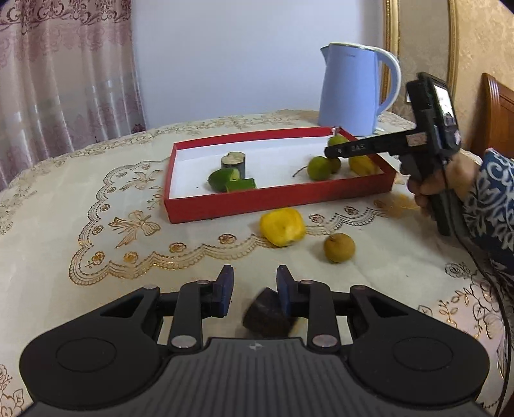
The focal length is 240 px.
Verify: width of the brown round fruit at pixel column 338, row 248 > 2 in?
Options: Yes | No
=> No
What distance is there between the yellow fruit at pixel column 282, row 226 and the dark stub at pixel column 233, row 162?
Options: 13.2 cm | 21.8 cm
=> 13.2 cm
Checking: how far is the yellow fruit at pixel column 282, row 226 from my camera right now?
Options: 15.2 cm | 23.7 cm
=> 23.7 cm
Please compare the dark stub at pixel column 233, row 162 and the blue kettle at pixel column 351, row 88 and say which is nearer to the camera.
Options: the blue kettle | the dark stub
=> the dark stub
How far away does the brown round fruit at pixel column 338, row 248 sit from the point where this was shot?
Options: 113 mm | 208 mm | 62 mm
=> 208 mm
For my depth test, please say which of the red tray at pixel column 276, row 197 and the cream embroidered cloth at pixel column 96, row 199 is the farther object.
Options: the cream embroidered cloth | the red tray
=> the cream embroidered cloth
